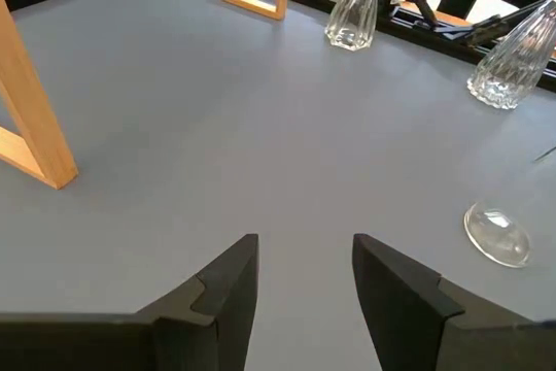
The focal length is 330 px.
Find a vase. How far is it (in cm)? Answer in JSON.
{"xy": [502, 80], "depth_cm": 39.2}
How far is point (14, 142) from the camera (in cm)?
24.5
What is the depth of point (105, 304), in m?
0.192
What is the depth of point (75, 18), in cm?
39.5
